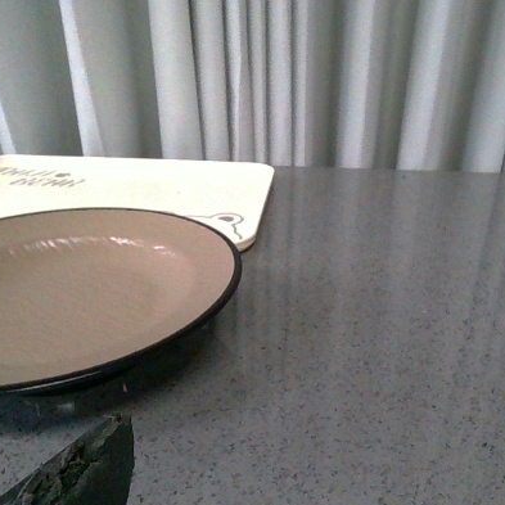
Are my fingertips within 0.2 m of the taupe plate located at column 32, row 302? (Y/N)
N
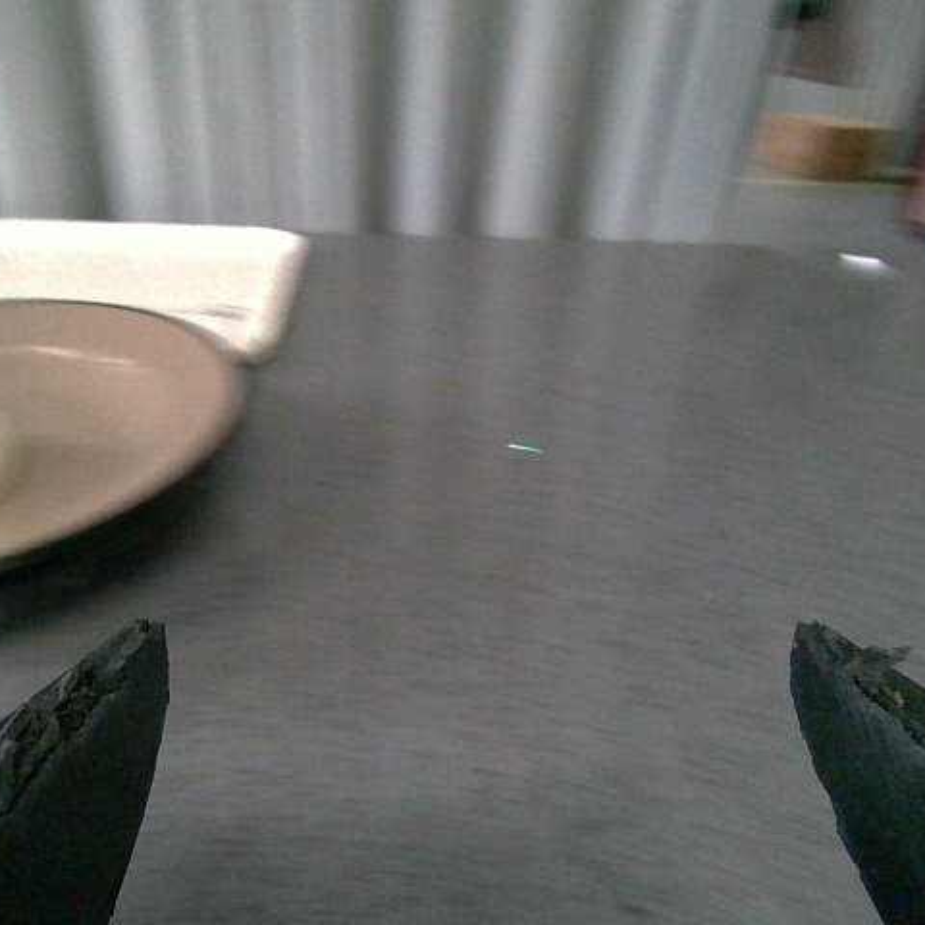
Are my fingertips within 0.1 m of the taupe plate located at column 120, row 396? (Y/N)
N
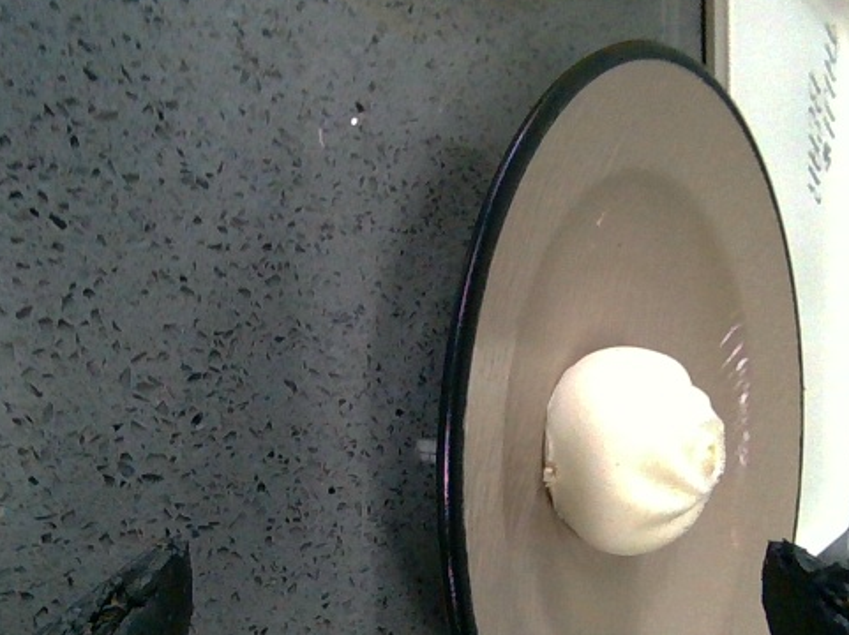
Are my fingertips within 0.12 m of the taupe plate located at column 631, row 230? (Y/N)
N
